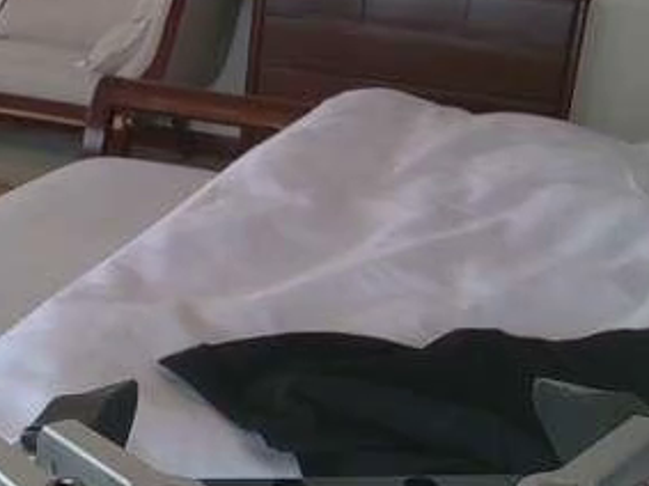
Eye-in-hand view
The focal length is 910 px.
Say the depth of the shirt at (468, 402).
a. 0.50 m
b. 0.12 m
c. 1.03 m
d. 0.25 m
a.
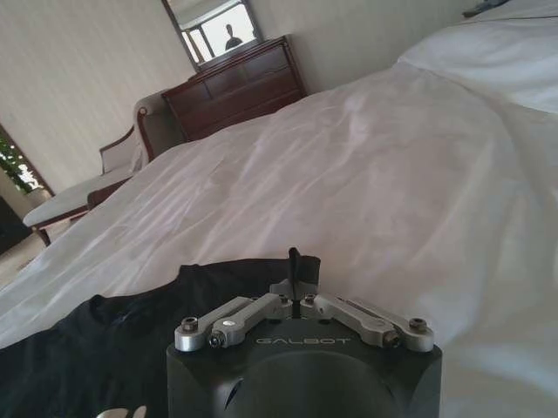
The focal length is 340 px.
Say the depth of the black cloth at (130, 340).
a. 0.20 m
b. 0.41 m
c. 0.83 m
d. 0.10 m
b.
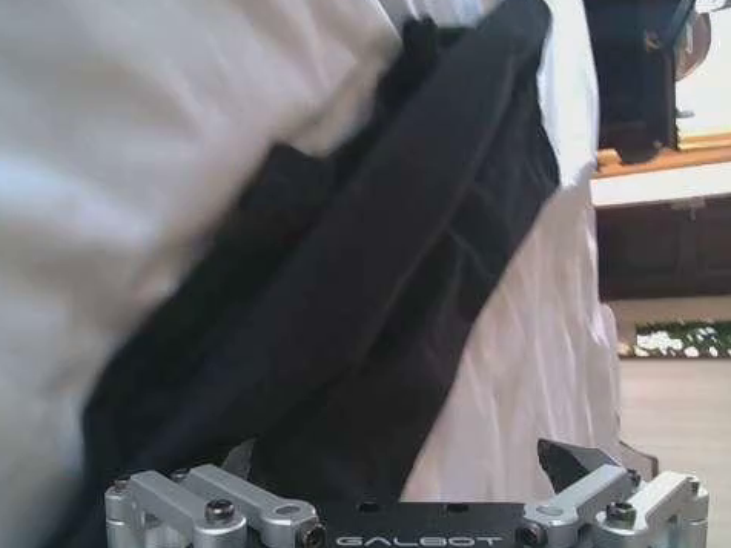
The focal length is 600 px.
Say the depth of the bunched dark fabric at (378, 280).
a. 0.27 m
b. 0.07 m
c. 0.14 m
a.
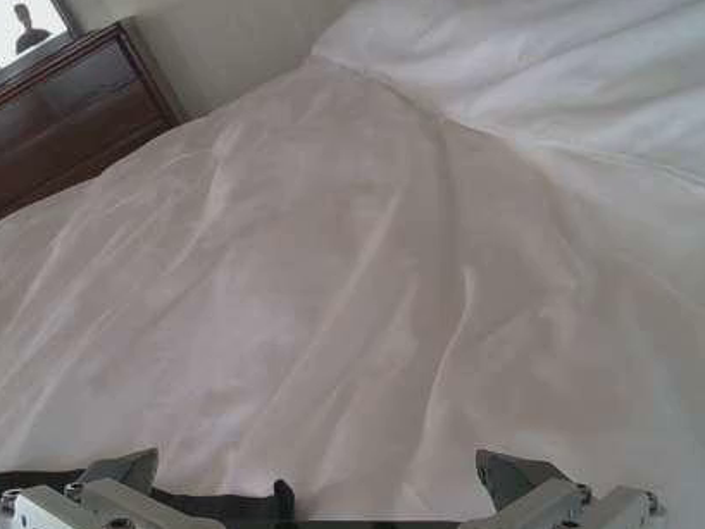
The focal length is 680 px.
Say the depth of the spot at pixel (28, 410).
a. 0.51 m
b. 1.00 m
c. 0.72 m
a.
